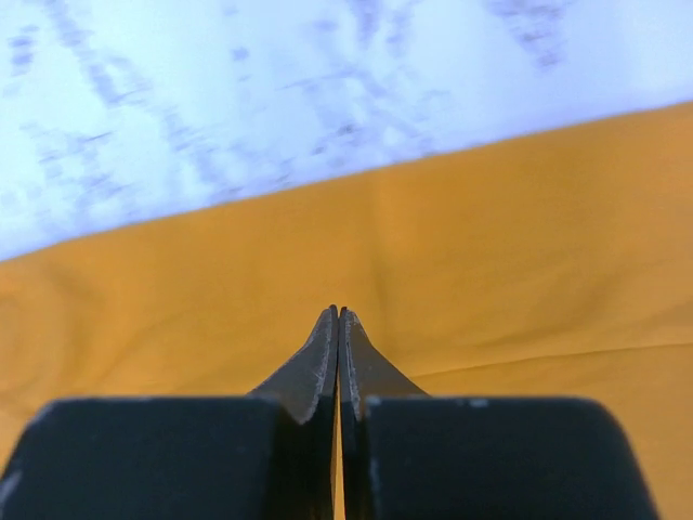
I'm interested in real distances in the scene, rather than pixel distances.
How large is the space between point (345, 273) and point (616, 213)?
0.423ft

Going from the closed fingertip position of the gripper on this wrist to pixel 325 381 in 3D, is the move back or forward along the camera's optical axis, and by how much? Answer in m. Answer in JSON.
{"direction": "back", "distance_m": 0.064}

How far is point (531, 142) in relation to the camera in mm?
202

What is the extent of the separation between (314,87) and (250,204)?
69 mm

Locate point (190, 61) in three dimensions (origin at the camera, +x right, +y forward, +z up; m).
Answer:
(-0.084, 0.228, 0.108)

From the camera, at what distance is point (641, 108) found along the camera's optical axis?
196 millimetres

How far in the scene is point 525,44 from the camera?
205mm

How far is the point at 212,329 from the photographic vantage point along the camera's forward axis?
0.706 ft

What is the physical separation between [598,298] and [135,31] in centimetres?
27.7

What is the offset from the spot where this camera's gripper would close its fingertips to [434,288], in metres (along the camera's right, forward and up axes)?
(0.045, 0.054, 0.007)

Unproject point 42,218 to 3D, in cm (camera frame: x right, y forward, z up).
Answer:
(-17.0, 23.6, 2.4)

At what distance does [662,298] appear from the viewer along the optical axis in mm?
190

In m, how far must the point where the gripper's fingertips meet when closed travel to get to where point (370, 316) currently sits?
0.06

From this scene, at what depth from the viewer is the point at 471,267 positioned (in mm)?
201

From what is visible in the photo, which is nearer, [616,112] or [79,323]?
[616,112]

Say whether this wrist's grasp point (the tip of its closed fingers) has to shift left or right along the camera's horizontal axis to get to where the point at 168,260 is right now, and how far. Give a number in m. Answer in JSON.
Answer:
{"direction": "left", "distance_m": 0.089}

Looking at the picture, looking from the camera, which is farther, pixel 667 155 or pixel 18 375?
pixel 18 375

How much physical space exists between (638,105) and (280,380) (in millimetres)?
210

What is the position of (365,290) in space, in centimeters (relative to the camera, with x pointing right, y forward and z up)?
(1.0, 20.7, -1.5)

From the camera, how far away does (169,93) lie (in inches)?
9.02

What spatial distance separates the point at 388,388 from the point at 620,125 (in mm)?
190

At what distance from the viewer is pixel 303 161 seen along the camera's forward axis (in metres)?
0.22

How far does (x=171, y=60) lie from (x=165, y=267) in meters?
0.11

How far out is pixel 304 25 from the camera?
0.723 feet

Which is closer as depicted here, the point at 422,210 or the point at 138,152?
the point at 422,210
